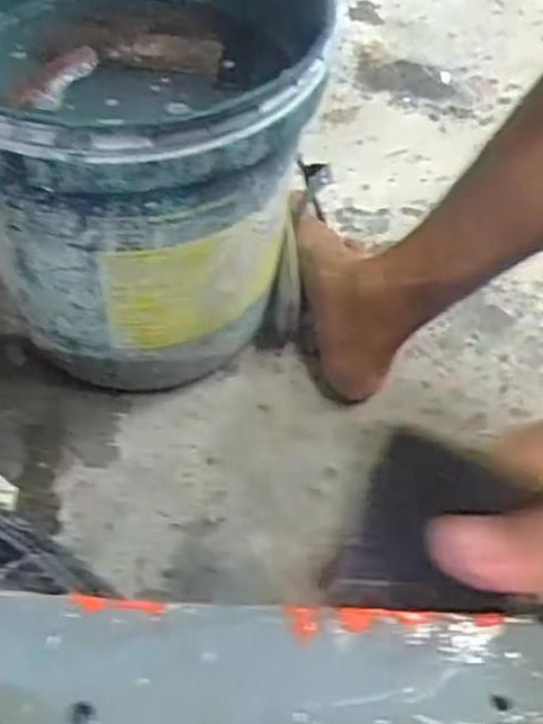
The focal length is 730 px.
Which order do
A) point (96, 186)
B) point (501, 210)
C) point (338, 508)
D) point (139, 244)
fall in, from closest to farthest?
1. point (96, 186)
2. point (139, 244)
3. point (501, 210)
4. point (338, 508)

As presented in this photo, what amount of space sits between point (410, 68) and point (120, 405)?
27.46 inches

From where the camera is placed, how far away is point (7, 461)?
0.64 m

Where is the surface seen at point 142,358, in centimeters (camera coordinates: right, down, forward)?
(-11.5, -0.4, 64.5)

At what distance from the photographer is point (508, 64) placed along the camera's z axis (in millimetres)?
1069

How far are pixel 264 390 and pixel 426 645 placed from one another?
48.6 cm

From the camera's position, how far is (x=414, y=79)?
3.475ft

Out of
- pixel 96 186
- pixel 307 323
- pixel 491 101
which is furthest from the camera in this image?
pixel 491 101

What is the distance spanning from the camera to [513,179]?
57.1cm

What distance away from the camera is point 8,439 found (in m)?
0.66

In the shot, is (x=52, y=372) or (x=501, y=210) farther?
(x=52, y=372)

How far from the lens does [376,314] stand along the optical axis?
651mm

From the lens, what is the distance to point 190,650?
0.745 feet

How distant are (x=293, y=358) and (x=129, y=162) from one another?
1.085 ft

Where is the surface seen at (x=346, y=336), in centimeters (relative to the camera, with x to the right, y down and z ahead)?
(6.8, -2.3, 67.0)

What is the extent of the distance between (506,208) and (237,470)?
0.32m

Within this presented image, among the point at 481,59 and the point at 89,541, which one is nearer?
the point at 89,541

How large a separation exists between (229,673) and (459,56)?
1.05m

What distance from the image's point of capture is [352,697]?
0.733ft

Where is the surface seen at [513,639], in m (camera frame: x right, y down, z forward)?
(0.076, 0.087, 0.235)

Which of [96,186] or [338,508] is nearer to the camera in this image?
[96,186]

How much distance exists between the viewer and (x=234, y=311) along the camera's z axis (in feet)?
2.12

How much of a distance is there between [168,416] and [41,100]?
0.984 ft
